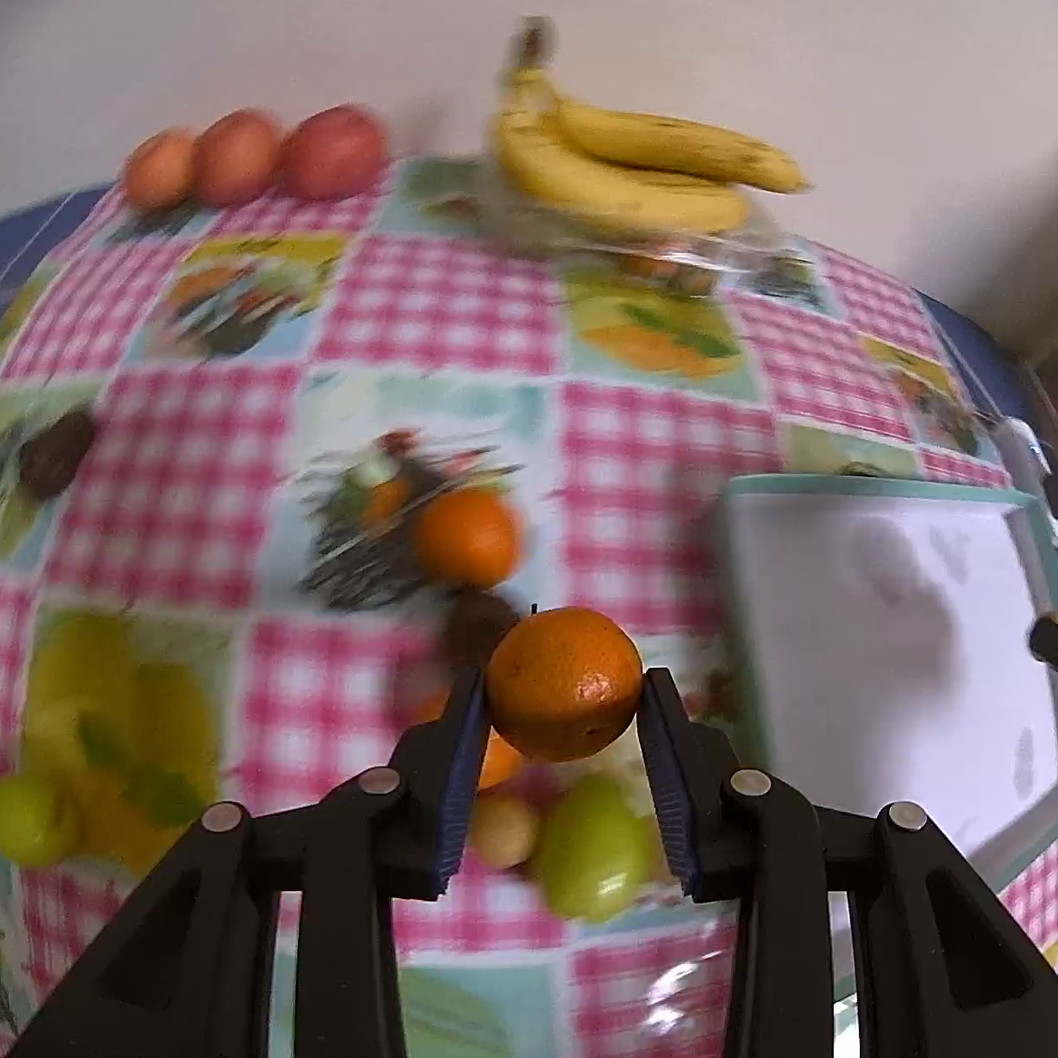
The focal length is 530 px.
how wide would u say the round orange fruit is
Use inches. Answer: About 1.3 inches, judging by the image.
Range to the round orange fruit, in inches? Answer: The depth is 3.9 inches.
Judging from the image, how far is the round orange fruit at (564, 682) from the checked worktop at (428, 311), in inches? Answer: They're about 9.1 inches apart.
